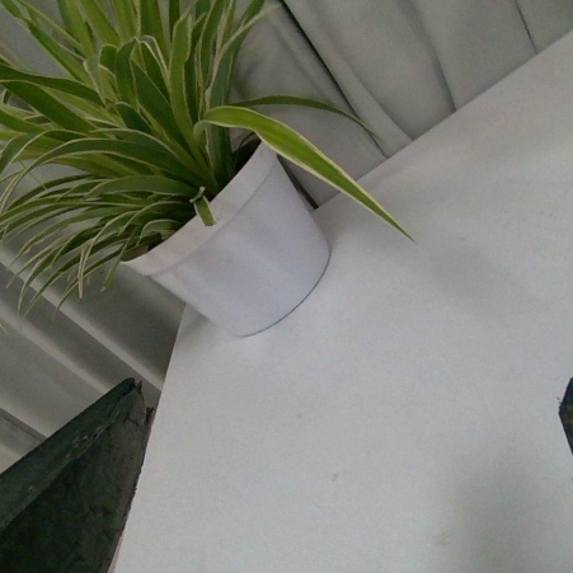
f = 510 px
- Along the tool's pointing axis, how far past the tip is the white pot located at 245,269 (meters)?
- Close to 0.307 m.
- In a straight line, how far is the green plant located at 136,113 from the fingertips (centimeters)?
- 29.7 cm.
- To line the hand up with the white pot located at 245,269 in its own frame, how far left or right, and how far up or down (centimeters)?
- Move 5.4 cm left and 12.7 cm down.
